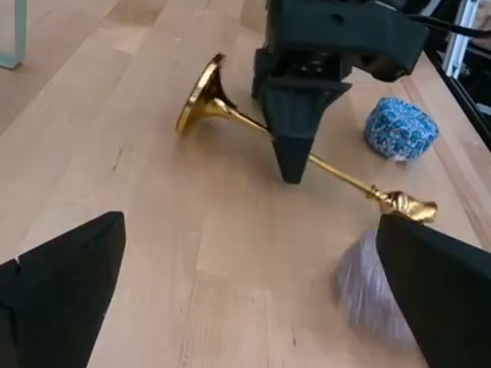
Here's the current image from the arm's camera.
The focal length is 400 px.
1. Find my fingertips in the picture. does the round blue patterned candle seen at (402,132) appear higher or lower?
Higher.
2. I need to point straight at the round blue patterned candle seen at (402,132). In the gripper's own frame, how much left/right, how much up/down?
Right: 16.4 centimetres, down: 4.4 centimetres.
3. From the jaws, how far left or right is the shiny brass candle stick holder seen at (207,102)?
Left: 1.5 centimetres.
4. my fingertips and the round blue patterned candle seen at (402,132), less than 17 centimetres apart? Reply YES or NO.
NO.
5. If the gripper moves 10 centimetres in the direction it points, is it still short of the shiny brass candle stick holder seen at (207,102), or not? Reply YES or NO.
YES.
